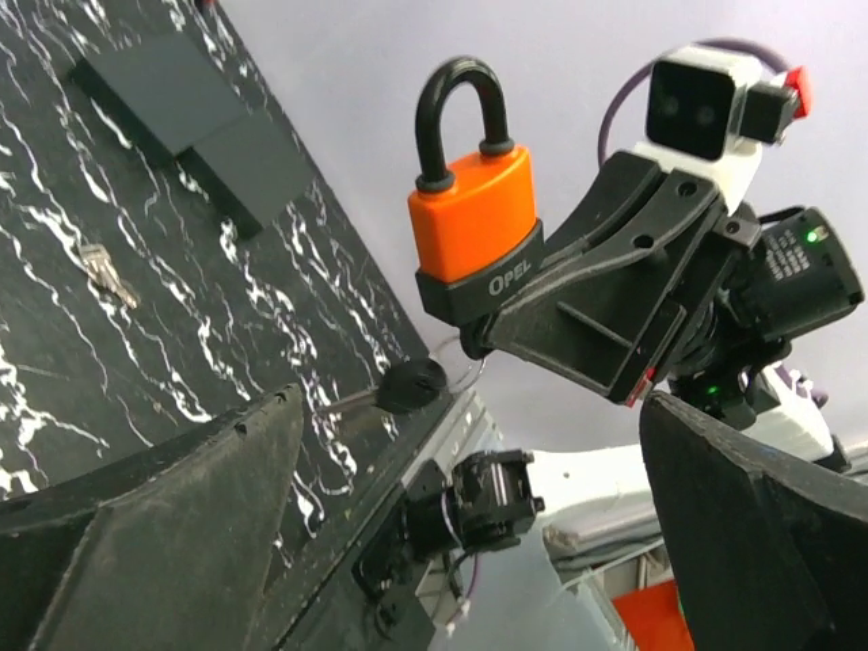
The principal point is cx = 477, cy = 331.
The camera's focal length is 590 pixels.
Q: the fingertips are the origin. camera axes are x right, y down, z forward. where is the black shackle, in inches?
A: (-0.1, -3.3, 0.0)
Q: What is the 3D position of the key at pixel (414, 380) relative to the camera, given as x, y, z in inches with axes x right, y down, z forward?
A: (-0.9, 0.7, 8.6)
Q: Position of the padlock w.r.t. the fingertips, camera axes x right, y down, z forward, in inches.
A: (0.1, -1.8, 0.8)
